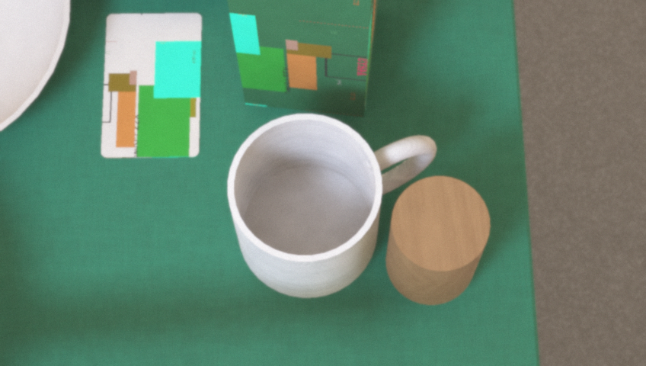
viewer distance to point column 322, row 104 ... 772 mm
the mug at column 314, row 200 distance from viewpoint ... 767 mm
farthest of the cylinder at column 436, row 239 and the card at column 151, row 85 ... The card
camera range to point column 262, row 199 ... 767 mm
estimated depth of point column 354, row 101 ... 761 mm
distance from camera to point column 35, row 342 ... 749 mm
point column 430, row 289 range from camera ... 718 mm
